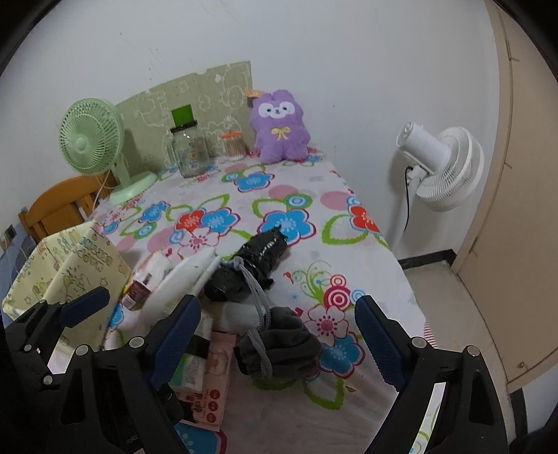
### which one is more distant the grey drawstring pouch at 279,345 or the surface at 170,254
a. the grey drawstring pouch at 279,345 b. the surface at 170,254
b

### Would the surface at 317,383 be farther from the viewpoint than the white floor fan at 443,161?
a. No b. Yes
a

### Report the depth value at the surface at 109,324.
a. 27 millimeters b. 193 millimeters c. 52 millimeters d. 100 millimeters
b

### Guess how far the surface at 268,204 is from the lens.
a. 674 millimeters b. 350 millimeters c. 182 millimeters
b

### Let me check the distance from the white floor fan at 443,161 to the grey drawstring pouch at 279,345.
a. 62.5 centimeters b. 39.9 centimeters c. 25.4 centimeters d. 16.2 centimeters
a

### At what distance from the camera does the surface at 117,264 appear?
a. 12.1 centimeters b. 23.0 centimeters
b

